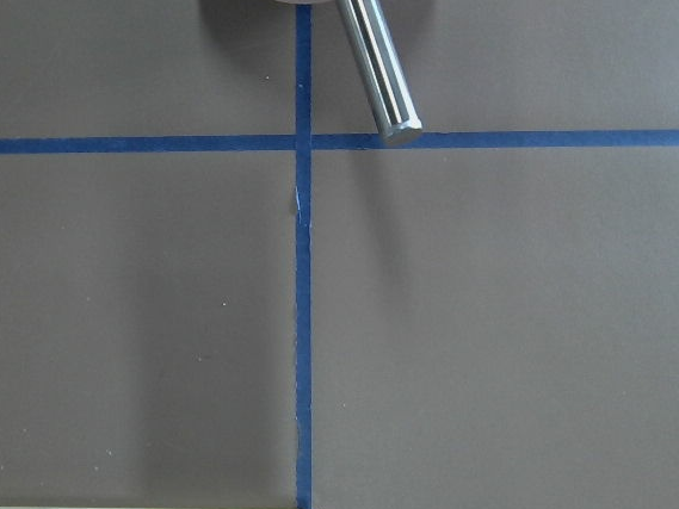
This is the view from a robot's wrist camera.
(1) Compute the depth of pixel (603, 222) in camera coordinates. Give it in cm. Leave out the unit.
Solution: 35.0
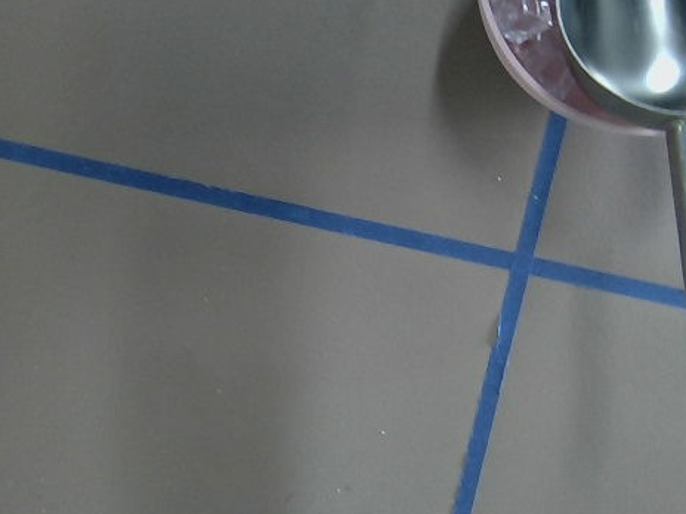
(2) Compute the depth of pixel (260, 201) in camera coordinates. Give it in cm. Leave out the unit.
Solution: 36.0
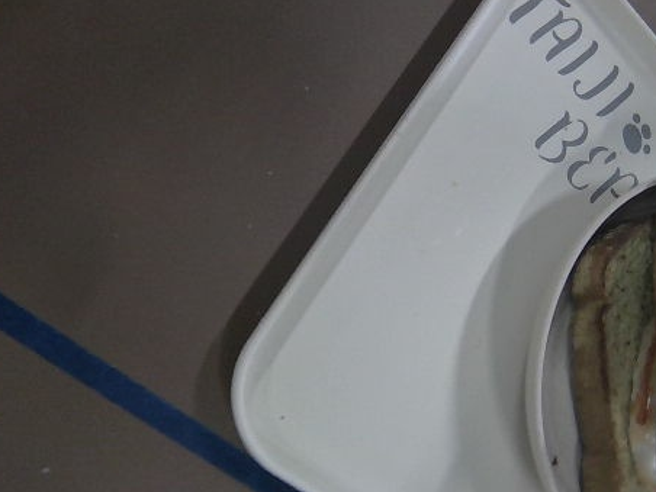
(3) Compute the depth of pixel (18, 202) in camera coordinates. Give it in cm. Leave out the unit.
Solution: 21.9
